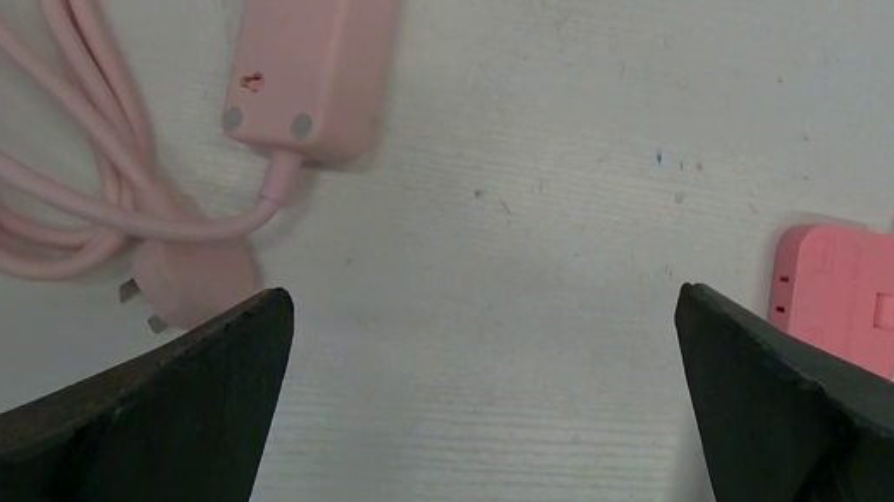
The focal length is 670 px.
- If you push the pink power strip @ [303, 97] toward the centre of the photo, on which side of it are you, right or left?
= left
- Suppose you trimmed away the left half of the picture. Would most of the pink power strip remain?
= no
